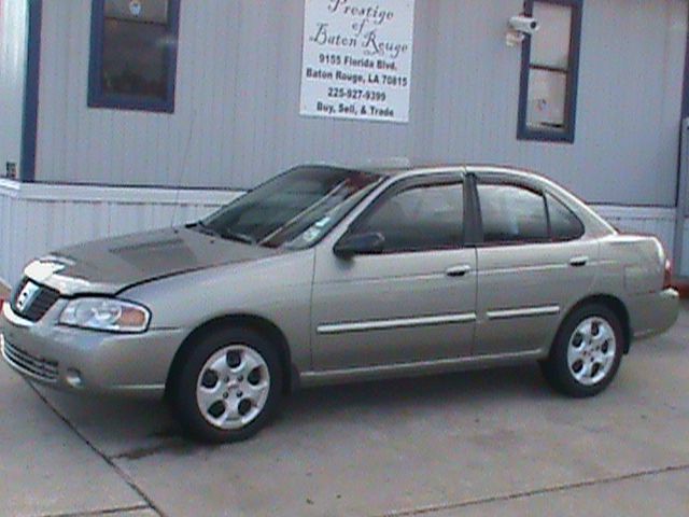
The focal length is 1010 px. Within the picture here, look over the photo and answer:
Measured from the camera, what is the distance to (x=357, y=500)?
5168mm

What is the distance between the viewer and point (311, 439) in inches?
241

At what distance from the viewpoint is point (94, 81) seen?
938 centimetres

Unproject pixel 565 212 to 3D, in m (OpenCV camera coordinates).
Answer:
(1.62, -0.33, 7.37)

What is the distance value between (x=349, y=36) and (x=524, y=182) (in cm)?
388

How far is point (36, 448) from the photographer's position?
226 inches

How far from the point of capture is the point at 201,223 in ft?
23.9

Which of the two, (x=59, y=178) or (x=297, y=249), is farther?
(x=59, y=178)

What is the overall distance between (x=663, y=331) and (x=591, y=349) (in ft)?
2.52

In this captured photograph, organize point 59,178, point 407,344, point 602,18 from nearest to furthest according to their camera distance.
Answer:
point 407,344 < point 59,178 < point 602,18

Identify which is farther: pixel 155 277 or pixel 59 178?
pixel 59 178

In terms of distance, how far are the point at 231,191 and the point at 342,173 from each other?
3.26 m

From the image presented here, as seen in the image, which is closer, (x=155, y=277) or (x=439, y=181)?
(x=155, y=277)

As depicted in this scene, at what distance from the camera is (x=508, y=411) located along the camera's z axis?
6.96 meters

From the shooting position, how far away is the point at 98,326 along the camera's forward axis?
5.66 m

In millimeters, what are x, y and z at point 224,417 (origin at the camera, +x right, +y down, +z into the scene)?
(-702, 928, 5895)

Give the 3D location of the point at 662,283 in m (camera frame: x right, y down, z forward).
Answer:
(2.44, 0.19, 7.73)

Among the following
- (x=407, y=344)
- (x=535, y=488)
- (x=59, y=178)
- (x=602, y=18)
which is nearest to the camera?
(x=535, y=488)

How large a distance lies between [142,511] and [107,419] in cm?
151

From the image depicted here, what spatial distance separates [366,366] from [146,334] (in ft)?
4.90

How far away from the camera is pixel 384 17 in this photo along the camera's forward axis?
10672mm

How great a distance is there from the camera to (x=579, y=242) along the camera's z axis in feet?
24.0

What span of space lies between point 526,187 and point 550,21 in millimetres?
5241
